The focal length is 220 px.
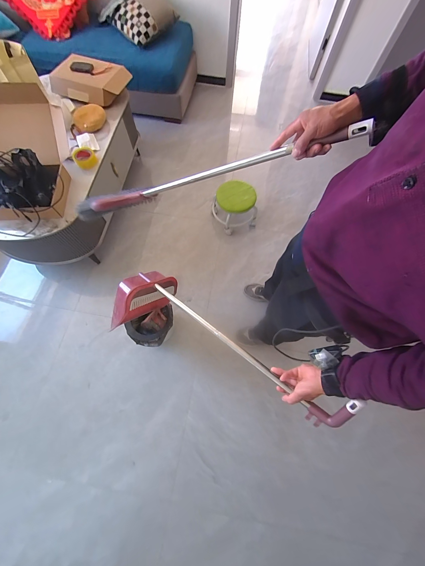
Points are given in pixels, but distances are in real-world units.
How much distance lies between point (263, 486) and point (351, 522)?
43.5 cm

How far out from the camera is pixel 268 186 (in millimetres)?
1822

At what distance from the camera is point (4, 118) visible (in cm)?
111.6

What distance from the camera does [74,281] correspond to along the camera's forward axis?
147.0 centimetres

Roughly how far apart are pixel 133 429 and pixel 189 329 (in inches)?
23.12

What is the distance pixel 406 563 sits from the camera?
1.057 metres

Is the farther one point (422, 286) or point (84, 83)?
point (84, 83)

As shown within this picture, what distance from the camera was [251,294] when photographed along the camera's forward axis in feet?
4.598

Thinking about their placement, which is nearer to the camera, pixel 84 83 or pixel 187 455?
pixel 187 455

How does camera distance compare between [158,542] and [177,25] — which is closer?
[158,542]

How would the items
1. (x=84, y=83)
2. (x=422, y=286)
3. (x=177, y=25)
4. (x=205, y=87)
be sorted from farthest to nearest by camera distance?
1. (x=205, y=87)
2. (x=177, y=25)
3. (x=84, y=83)
4. (x=422, y=286)

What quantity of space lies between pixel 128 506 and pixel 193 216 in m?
1.651

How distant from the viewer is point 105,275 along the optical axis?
148.8 cm

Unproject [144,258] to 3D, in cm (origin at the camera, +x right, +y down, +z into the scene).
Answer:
(-45.6, -16.4, 150.6)

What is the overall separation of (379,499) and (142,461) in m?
1.267

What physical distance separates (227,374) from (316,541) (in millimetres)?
815

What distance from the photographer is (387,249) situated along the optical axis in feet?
0.904

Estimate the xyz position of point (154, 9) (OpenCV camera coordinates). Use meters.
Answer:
(-0.442, -2.090, 1.712)

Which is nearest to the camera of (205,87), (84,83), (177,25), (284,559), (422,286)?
(422,286)

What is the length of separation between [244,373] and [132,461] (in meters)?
0.712

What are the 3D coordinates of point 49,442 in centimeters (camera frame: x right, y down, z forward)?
(-83.7, 81.9, 115.3)

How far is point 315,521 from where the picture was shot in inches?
42.04

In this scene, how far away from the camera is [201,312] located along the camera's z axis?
1.354m
